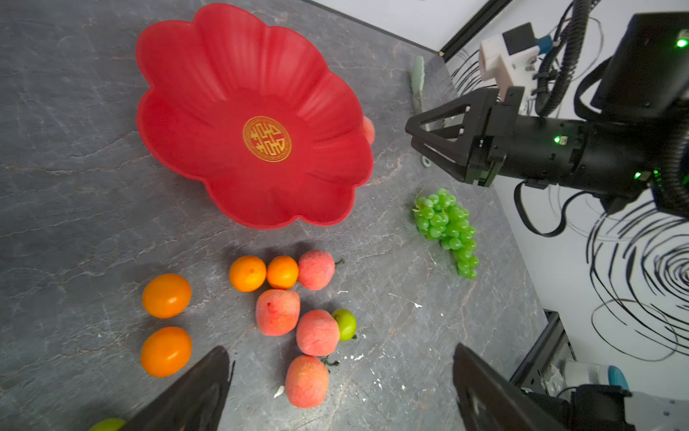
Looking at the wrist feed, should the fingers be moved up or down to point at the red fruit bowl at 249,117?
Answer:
up
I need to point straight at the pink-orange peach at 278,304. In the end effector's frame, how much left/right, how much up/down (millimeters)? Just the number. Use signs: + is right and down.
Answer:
[-58, 79]
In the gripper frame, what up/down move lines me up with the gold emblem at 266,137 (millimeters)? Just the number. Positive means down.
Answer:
-36
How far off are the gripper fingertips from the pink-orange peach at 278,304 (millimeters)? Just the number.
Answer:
142
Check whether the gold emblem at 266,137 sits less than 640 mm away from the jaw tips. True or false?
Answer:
true
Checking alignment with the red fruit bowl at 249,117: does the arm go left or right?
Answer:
left
